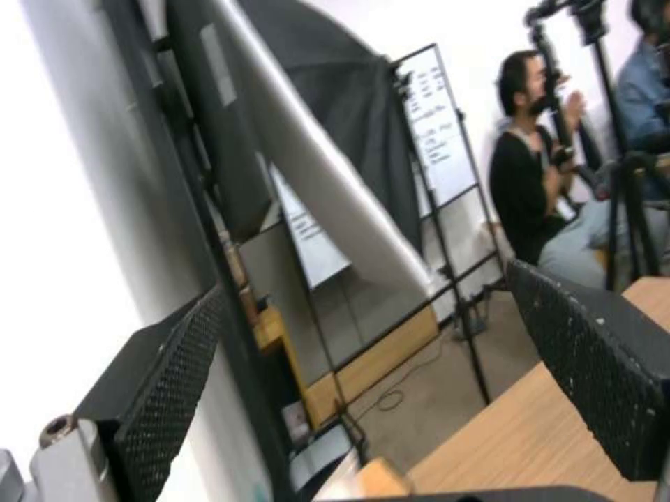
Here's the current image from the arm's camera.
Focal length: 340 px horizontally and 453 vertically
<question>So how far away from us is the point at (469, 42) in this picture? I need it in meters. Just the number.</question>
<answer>2.55</answer>
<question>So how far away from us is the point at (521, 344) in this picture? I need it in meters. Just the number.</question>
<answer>2.11</answer>
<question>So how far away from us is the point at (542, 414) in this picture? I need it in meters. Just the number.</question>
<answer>0.56</answer>
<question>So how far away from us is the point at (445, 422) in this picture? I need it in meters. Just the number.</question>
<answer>1.92</answer>
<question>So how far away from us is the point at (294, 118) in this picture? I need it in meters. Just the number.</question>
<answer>0.73</answer>
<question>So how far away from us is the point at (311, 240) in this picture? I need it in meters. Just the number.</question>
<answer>2.25</answer>
